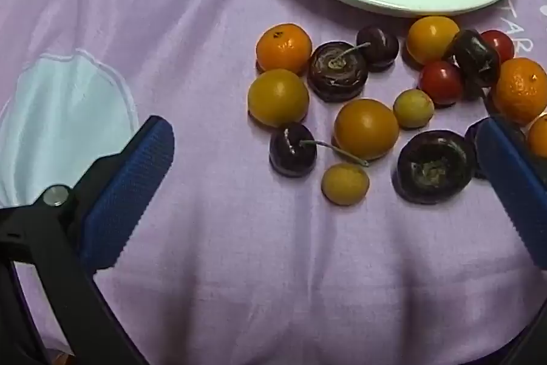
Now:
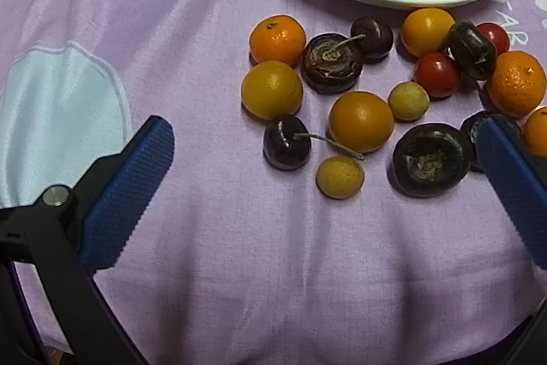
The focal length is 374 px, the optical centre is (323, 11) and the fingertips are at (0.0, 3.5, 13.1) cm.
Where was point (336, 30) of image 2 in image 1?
[342, 38]
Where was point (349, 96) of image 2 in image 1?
[354, 103]
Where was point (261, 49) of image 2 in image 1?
[267, 57]
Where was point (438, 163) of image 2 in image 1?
[442, 169]
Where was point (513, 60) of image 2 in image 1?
[517, 67]
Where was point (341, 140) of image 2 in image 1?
[346, 147]
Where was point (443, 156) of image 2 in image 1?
[447, 163]
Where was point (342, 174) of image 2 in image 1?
[347, 180]
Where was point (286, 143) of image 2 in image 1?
[292, 150]
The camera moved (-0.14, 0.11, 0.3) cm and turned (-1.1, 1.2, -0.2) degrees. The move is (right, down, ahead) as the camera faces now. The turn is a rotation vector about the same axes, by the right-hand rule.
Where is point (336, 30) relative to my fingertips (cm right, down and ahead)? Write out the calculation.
Same point in image 1: (342, 38)
Lens distortion: small
With the camera's turn undone = (342, 38) rotated by (1.1, -1.2, 0.2) degrees = (334, 31)
Parallax in x = 334 - 336 = -2 px, too small to triangulate
Depth by eye ≈ 28.0 cm
Right of the camera = (x - centre x) · depth / focal length = (336 - 323) · 28.0 / 374 = 1.0 cm
Down from the camera = (y - centre y) · depth / focal length = (30 - 11) · 28.0 / 374 = 1.4 cm
From the fingertips = (right, down, depth) - fingertips = (1.0, 1.4, 28.0) - (0.0, 3.5, 13.1) = (1.0, -2.1, 14.9) cm
If I closed now, would that point be between the fingertips? no
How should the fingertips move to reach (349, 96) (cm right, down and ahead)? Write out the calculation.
Same point in image 1: (354, 103)
Lens distortion: small
With the camera's turn undone = (354, 103) rotated by (1.1, -1.2, 0.2) degrees = (346, 95)
Parallax in x = 346 - 349 = -3 px, too small to triangulate
Depth by eye ≈ 21.0 cm
Right of the camera = (x - centre x) · depth / focal length = (349 - 323) · 21.0 / 374 = 1.5 cm
Down from the camera = (y - centre y) · depth / focal length = (96 - 11) · 21.0 / 374 = 4.8 cm
From the fingertips = (right, down, depth) - fingertips = (1.5, 4.8, 21.0) - (0.0, 3.5, 13.1) = (1.5, 1.3, 7.9) cm
If I closed now, would that point be between the fingertips? no
